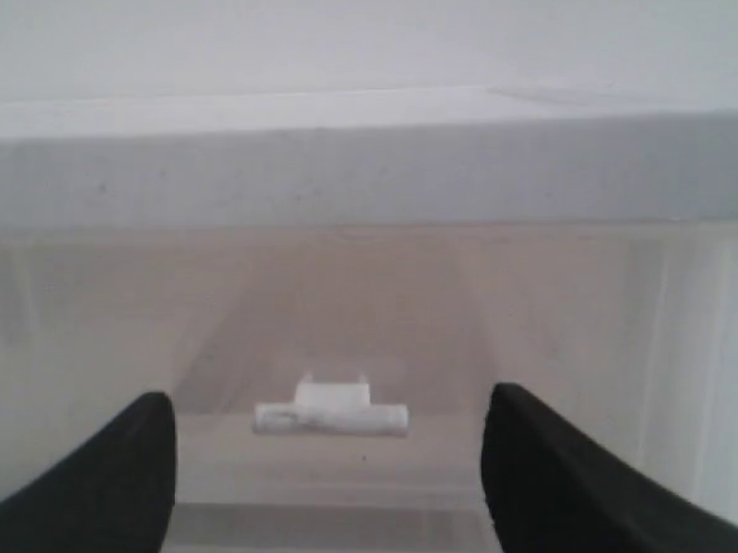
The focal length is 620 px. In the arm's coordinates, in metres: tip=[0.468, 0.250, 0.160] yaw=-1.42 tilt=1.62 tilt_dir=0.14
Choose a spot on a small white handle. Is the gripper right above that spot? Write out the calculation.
Small white handle: at (331, 416)
Where the gripper would land: (331, 431)
Gap right in the picture ~ 0.000 m
Gap up in the picture ~ 0.002 m
Picture right, in the arm's axes = (cos(yaw), sin(yaw)) = (cos(-1.42), sin(-1.42)) = (0.150, -0.989)
Picture up, in the arm's axes = (-sin(yaw), cos(yaw)) = (0.989, 0.150)
Move = gap right * picture right + gap up * picture up = 0.000 * (0.150, -0.989) + 0.002 * (0.989, 0.150) = (0.002, 0.000) m
Goal = tip + move = (0.468, 0.250) + (0.002, 0.000) = (0.470, 0.250) m
Distance to move = sqrt(0.002**2 + 0.000**2) = 0.002 m
Lined up (within 0.02 m)? 0.002 < 0.02, so yes
